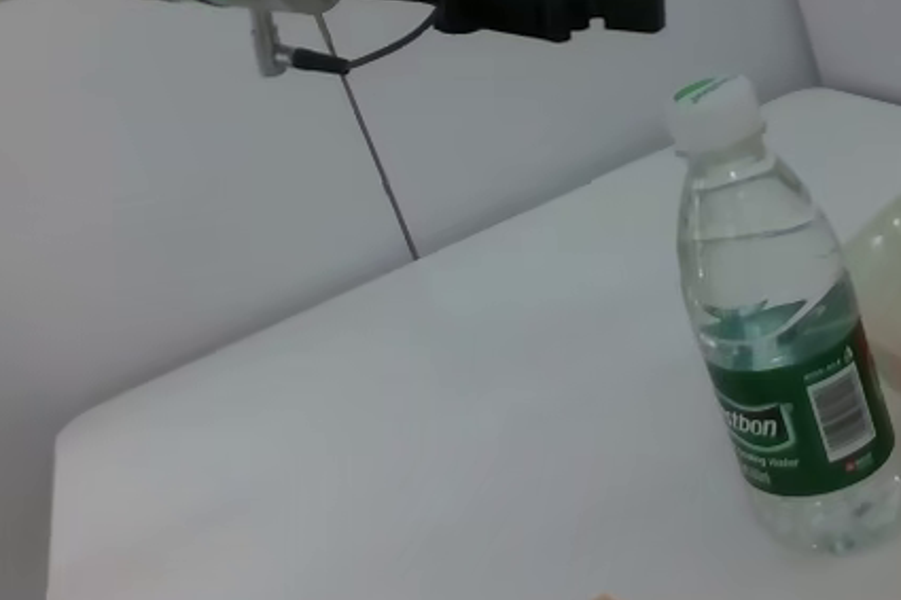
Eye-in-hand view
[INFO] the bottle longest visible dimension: 18 cm
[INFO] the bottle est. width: 6 cm
